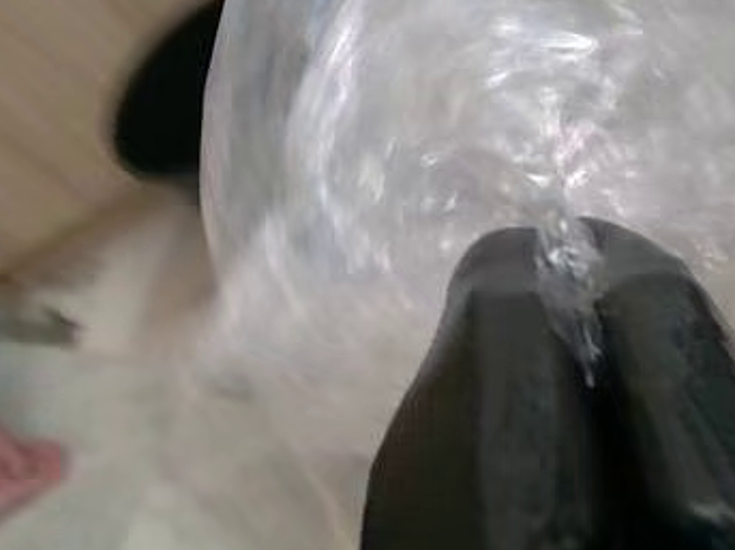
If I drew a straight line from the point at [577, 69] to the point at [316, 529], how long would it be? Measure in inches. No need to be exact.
I'd say 35 inches.
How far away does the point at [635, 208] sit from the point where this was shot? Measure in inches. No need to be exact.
It's 4 inches away.
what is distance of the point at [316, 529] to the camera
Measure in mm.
Close to 947 millimetres.
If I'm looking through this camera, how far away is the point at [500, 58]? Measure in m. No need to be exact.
It's about 0.11 metres away.
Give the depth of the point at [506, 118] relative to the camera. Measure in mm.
Looks like 108 millimetres.
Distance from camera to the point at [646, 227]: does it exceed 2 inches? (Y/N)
Y
